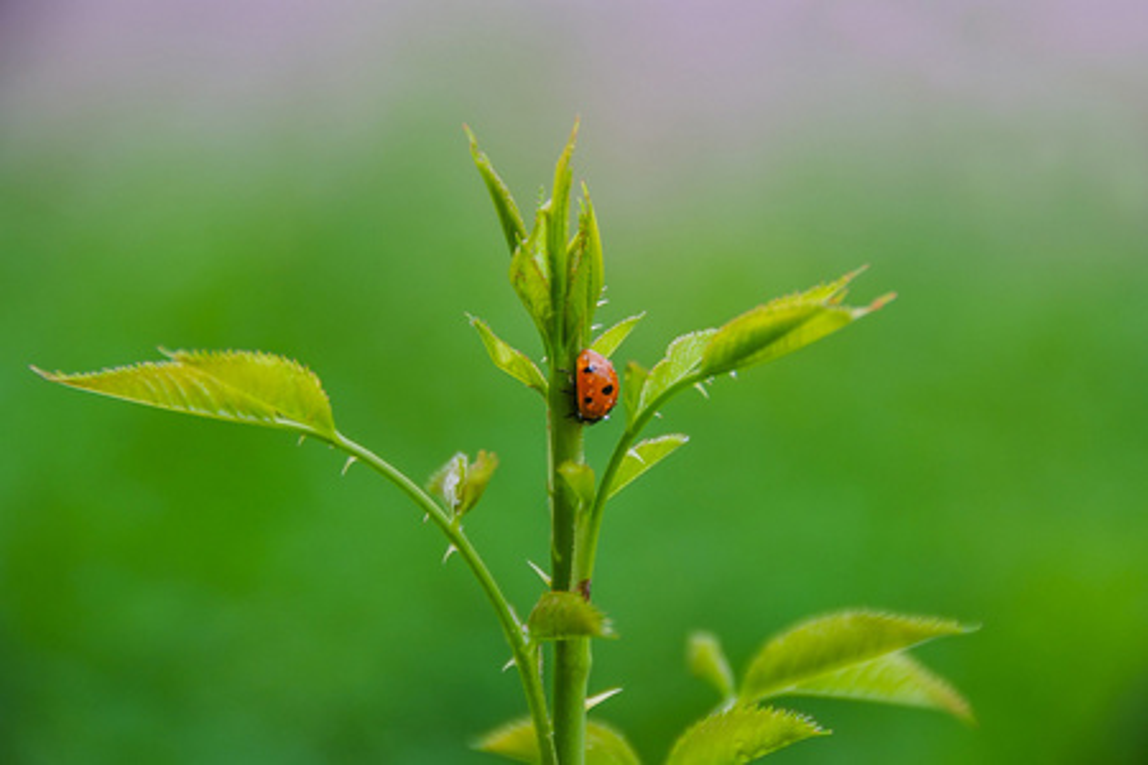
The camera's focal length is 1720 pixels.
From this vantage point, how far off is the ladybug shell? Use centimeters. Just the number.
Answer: 16.9
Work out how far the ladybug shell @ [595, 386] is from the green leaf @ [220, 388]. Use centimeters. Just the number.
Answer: 3.6
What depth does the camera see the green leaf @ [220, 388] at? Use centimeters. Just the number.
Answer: 16.3
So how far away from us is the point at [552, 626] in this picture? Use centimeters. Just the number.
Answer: 15.6
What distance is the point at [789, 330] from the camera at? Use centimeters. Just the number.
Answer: 15.8
